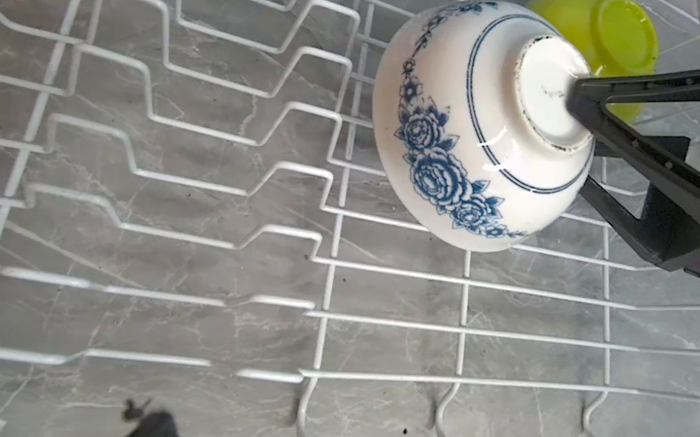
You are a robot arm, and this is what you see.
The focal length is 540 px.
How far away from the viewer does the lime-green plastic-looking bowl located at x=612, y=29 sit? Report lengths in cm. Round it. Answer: 31
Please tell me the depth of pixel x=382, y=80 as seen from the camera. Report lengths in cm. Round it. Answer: 24
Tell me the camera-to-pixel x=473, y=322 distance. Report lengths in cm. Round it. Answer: 35
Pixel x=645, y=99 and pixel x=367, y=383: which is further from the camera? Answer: pixel x=367, y=383
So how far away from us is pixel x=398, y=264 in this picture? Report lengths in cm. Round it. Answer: 33
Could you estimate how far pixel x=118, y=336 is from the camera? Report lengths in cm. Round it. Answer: 29
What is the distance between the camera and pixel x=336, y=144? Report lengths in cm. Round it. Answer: 33
